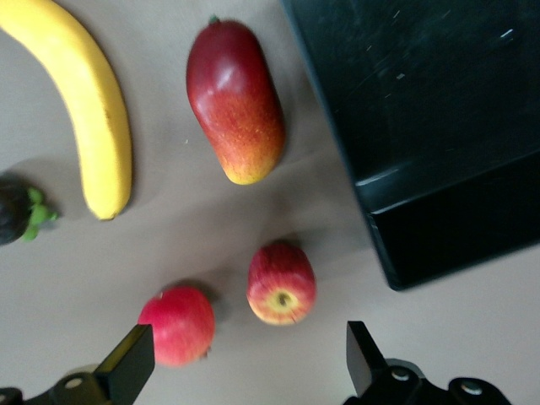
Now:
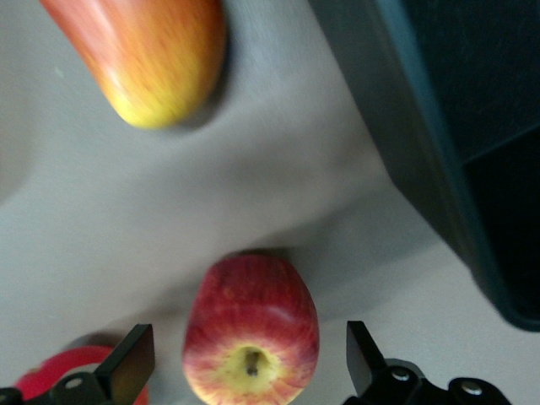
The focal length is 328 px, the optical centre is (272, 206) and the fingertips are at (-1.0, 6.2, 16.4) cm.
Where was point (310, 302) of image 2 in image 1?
[312, 271]
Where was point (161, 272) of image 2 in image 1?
[228, 249]
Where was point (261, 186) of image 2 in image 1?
[290, 207]
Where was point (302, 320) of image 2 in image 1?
[309, 280]
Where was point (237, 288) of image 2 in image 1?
[279, 264]
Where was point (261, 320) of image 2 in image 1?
[291, 280]
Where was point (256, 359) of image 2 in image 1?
[284, 297]
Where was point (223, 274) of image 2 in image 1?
[269, 255]
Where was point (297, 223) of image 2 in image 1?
[307, 227]
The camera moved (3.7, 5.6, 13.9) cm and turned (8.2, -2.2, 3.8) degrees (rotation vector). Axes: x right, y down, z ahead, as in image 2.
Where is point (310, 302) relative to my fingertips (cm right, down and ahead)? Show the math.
Same point in image 1: (312, 271)
Lens distortion: small
With the camera's turn undone = (312, 271) rotated by (-8.2, 2.2, -3.8) degrees = (333, 319)
Parallax in x = 333 - 310 = 23 px
Pixels from centre = 333 - 272 = 61 px
Depth = (focal length · move right - pixels from centre · move ahead) / parallax = (328 · 3.7 - 61 · 13.9) / 23 = (1213.6 - 847.9) / 23 = 365.7 / 23 = 15.9 cm
Right of the camera = (x - centre x) · depth / focal length = (310 - 272) · 15.9 / 328 = 1.8 cm
Down from the camera = (y - centre y) · depth / focal length = (302 - 206) · 15.9 / 328 = 4.7 cm
From the fingertips = (right, down, depth) - fingertips = (1.8, 4.7, 15.9) - (-1.0, 6.2, 16.4) = (2.8, -1.5, -0.5) cm
If I closed now, would that point be between the fingertips? maybe
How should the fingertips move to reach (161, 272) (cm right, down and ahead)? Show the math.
Same point in image 1: (228, 249)
Lens distortion: small
With the camera's turn undone = (228, 249) rotated by (-8.2, 2.2, -3.8) degrees = (244, 300)
Parallax in x = 244 - 161 = 83 px
Pixels from centre = 244 - 272 = -28 px
Depth = (focal length · move right - pixels from centre · move ahead) / parallax = (328 · 3.7 - (-28) · 13.9) / 83 = (1213.6 - (-389.2)) / 83 = 1602.8 / 83 = 19.3 cm
Right of the camera = (x - centre x) · depth / focal length = (161 - 272) · 19.3 / 328 = -6.5 cm
Down from the camera = (y - centre y) · depth / focal length = (272 - 206) · 19.3 / 328 = 3.9 cm
From the fingertips = (right, down, depth) - fingertips = (-6.5, 3.9, 19.3) - (-1.0, 6.2, 16.4) = (-5.5, -2.3, 2.9) cm
If I closed now, would that point be between the fingertips? no
